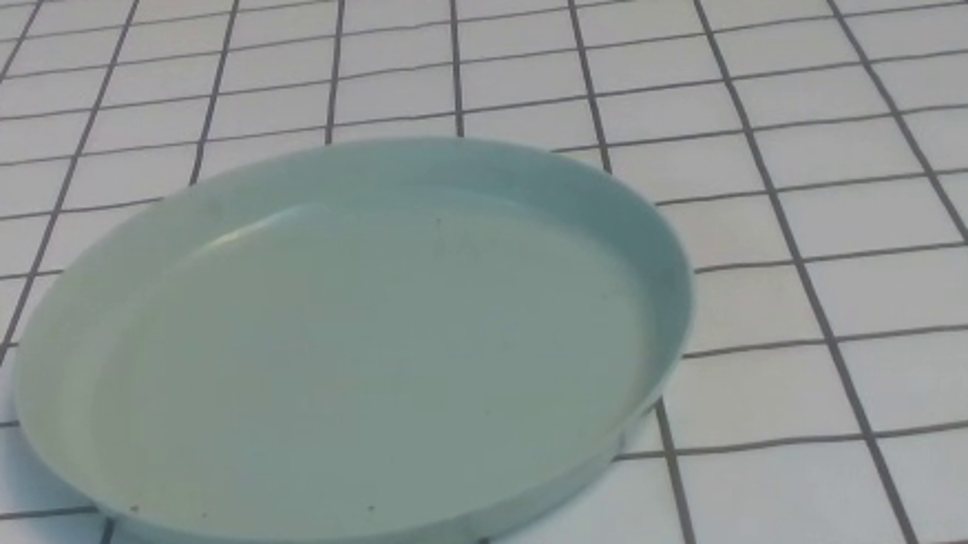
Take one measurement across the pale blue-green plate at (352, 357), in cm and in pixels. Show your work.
True span ≈ 18.0 cm
Edges: (17, 383), (689, 327)
Span in pixels = √((689 − 17)² + (383 − 327)²) = 674 px
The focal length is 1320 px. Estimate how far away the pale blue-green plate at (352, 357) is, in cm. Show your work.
Depth = focal length × true span ÷ span in pixels = 1320 × 18.0 ÷ 674 = 35.3 cm
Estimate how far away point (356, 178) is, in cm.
44.3
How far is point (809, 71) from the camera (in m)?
0.488
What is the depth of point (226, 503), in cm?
33.8
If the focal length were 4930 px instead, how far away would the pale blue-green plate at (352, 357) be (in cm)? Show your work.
Depth = focal length × true span ÷ span in pixels = 4930 × 18.0 ÷ 674 = 131.7 cm
